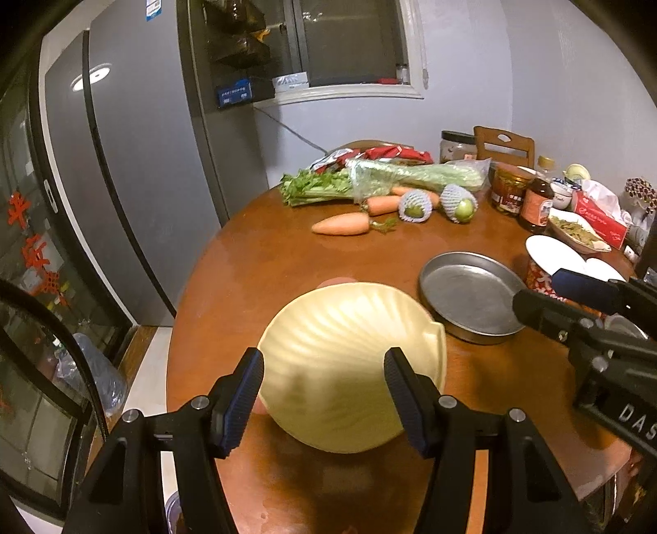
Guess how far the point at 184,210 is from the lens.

78.2 cm

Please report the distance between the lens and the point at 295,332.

21.1 cm

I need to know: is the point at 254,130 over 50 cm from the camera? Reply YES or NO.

YES

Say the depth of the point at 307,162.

130.4 cm

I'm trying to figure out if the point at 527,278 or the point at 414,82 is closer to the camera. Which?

the point at 527,278

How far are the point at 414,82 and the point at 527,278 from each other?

131.0 cm

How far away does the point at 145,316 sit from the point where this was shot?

122.5 cm

